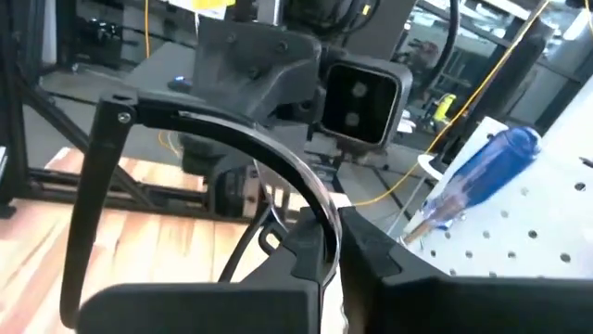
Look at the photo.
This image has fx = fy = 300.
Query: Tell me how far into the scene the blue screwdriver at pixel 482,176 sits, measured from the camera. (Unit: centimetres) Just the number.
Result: 21.0
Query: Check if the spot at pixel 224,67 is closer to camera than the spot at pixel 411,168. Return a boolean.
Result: true
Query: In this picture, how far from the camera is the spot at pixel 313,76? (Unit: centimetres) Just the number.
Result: 15.0
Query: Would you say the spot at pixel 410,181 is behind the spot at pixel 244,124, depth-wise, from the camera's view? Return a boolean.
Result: true
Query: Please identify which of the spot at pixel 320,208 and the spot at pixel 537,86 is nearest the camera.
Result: spot at pixel 320,208
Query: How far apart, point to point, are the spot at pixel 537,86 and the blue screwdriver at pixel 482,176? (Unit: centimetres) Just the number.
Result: 531.2
